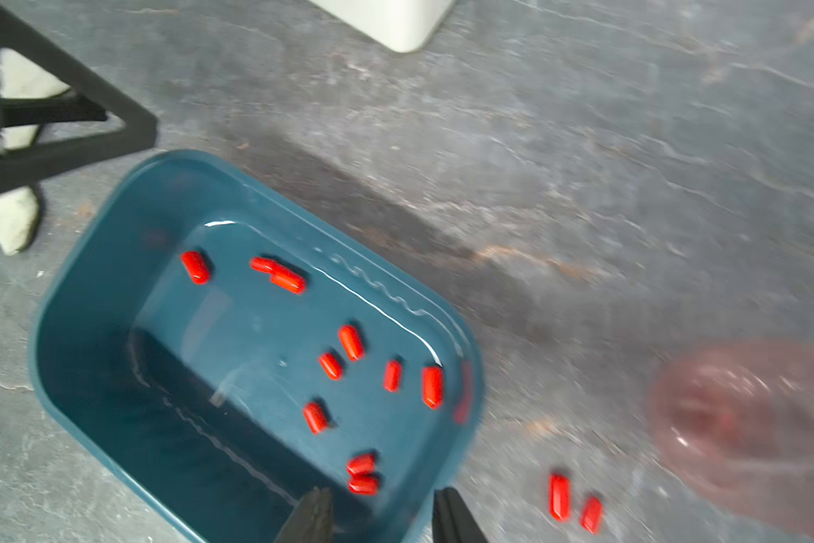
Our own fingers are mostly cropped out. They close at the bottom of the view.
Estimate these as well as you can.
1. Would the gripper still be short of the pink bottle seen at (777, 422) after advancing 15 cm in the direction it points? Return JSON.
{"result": false}
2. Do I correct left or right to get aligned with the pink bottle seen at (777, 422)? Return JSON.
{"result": "right"}
